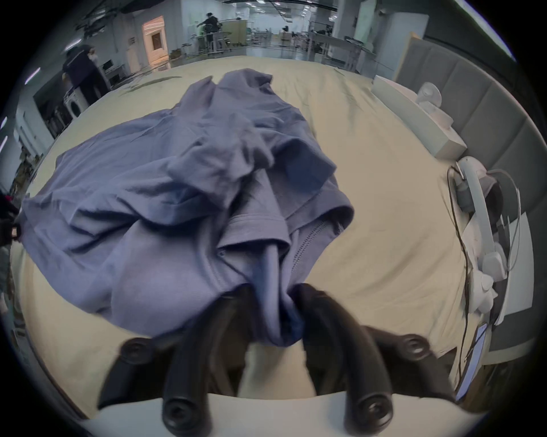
Question: How much distance lies between the point at (321, 286) and the point at (260, 106), point to point? Use cm.
Answer: 24.3

Question: How much distance lies between the point at (341, 260) and the point at (388, 251), point to point? Use cm.
Answer: 5.3

Question: How much distance lies between the point at (272, 173) and the point at (182, 210), point to point? Use cm.
Answer: 7.6

Question: The point at (321, 286) is how far from the camera? Use cm.
Answer: 10.7

Question: Between the point at (272, 173) and the point at (260, 106), what's closest to the camera?
Answer: point at (272, 173)

Question: From the camera's point of view, is the point at (388, 251) or the point at (374, 122) farther away?
Answer: point at (374, 122)

